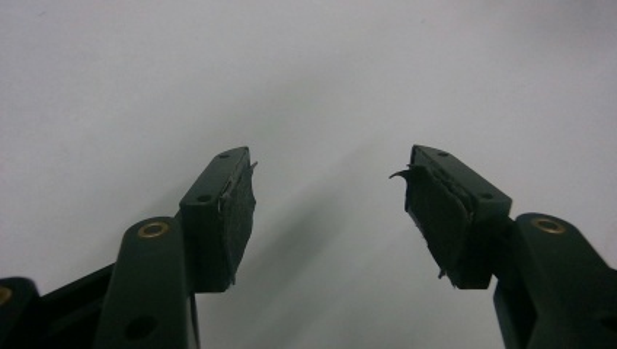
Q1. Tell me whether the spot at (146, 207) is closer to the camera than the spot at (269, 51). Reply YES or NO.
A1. YES

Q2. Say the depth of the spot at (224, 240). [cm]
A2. 7.6 centimetres.

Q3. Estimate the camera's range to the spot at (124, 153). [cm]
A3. Looks like 13.3 centimetres.

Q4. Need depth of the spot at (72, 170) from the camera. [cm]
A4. Around 12.8 centimetres.

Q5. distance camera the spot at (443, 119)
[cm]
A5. 16.3 centimetres from the camera.

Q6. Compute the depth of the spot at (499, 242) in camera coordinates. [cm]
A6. Somewhere near 7.5 centimetres.

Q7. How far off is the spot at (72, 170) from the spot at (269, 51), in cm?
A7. Roughly 10.2 centimetres in a straight line.

